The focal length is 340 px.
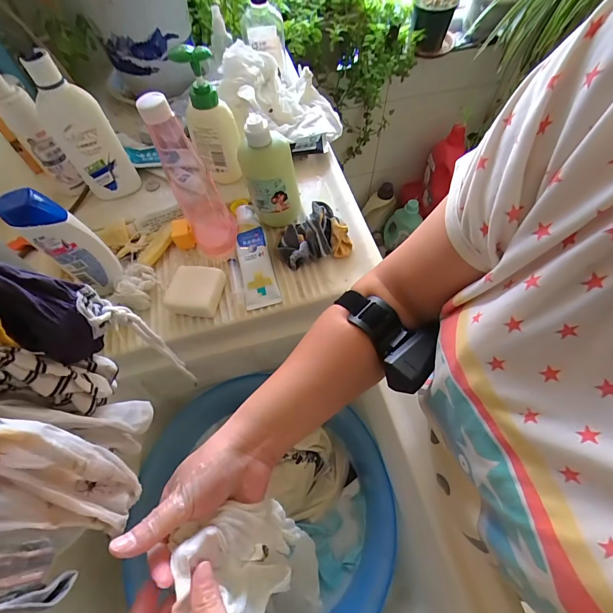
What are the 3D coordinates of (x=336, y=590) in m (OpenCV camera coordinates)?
(0.041, 0.391, 0.464)

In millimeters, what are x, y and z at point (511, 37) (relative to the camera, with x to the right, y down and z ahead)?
(671, -883, 1105)

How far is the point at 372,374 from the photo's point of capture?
0.317 meters

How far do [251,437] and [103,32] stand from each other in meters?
0.732

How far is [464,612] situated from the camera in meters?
0.351

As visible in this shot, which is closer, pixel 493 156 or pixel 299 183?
pixel 493 156

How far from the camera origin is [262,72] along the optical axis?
0.551m

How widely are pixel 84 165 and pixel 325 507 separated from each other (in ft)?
2.054

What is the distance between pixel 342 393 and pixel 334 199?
0.342 m

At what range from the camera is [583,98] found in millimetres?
169

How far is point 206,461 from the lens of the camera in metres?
0.264

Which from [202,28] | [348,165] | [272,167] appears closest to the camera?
[272,167]

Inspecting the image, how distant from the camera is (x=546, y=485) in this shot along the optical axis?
0.201 metres

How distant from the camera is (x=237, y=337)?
46.9 cm

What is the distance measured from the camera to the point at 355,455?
55.0 cm

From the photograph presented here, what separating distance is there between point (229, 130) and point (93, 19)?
35.7 centimetres

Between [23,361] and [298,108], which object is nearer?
[23,361]

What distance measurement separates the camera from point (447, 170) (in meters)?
1.414

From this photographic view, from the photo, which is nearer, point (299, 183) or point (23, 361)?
point (23, 361)

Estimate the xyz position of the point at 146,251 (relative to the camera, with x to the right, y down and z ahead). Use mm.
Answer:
(-242, -83, 507)

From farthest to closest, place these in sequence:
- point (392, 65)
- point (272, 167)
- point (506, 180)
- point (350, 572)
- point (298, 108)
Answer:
point (392, 65)
point (298, 108)
point (350, 572)
point (272, 167)
point (506, 180)

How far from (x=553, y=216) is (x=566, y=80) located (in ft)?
0.231

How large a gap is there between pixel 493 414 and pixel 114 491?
0.287 m
